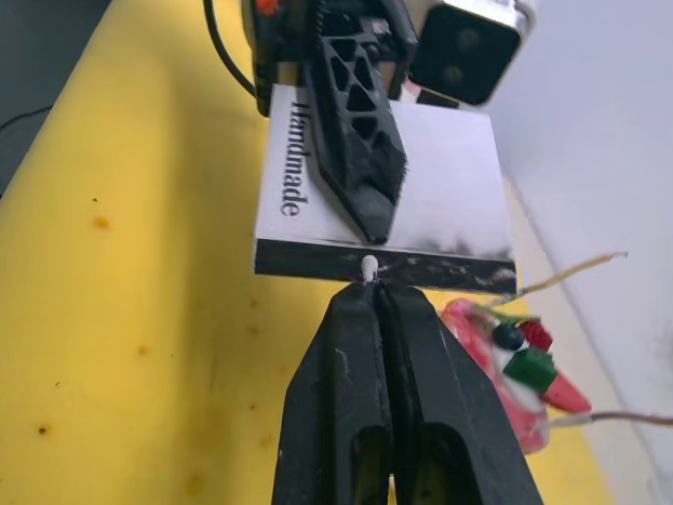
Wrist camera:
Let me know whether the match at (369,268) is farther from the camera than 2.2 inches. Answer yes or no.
Yes.
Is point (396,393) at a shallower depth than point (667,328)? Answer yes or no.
Yes.
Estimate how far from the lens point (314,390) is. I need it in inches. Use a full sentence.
The estimated depth of point (314,390) from the camera is 2.6 inches.
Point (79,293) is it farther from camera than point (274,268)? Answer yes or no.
Yes.
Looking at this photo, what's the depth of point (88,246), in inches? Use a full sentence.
Along the camera's viewing axis, point (88,246) is 6.7 inches out.
